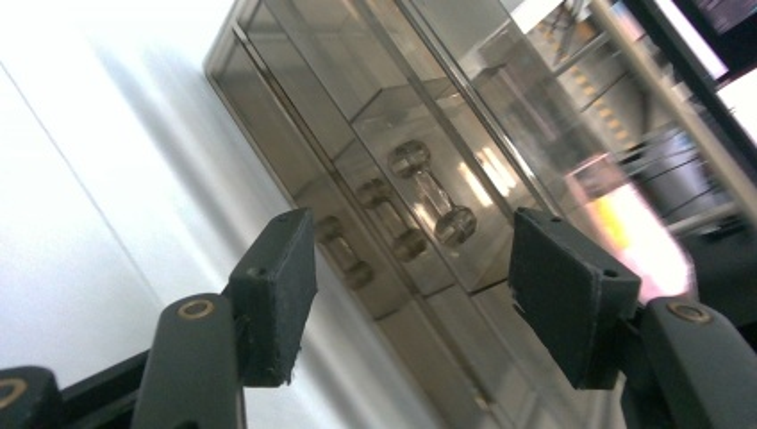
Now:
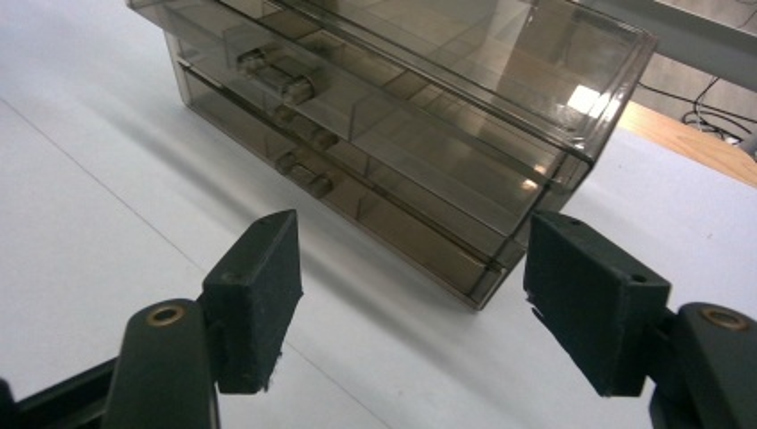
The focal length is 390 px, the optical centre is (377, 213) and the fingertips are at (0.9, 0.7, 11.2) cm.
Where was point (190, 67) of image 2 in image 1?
[246, 43]
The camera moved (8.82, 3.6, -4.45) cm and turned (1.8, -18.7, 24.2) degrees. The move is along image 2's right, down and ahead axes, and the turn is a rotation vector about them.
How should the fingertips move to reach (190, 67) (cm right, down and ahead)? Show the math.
In image 1: (246, 43)
Lens distortion: small
With the camera's turn undone = (246, 43) rotated by (-1.8, 18.7, -24.2) degrees = (325, 107)
Parallax in x = 325 - 190 = 135 px
Pixels from centre = 325 - 377 = -52 px
Depth = (focal length * move right - pixels from centre * move ahead) / parallax = (390 * 8.82 - (-52) * (-4.45)) / 135 = (3439.8 - 231.4) / 135 = 3208.4 / 135 = 23.8 cm
Right of the camera ~ -11.6 cm
Down from the camera ~ -9.0 cm
Offset = (right, down, depth) - fingertips = (-11.6, -9.0, 23.8) - (0.9, 0.7, 11.2) = (-12.5, -9.7, 12.6) cm
Between the fingers? no
